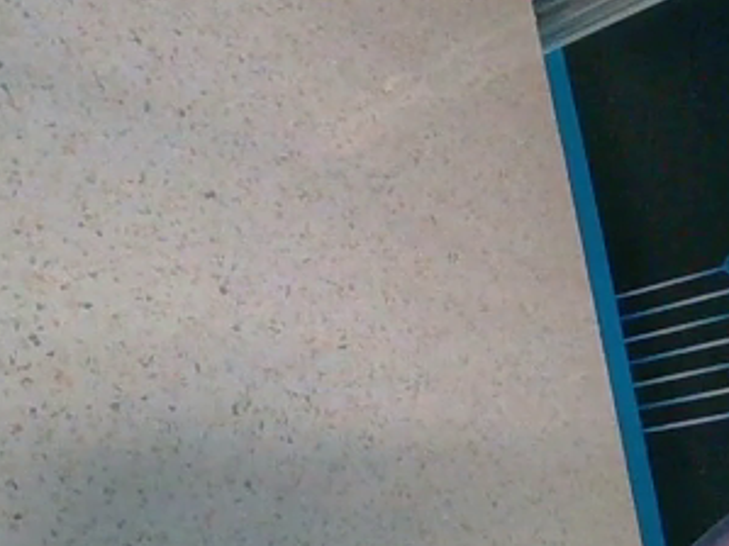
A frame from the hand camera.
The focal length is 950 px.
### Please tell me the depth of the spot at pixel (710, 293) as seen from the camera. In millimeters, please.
739 millimeters

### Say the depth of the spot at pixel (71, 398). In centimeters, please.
33.5 centimeters

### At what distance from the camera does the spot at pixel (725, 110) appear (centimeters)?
75.6 centimeters

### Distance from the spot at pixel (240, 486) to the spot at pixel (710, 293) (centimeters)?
47.9 centimeters

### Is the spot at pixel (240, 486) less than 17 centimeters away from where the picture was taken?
No

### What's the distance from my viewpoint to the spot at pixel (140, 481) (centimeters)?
34.8 centimeters

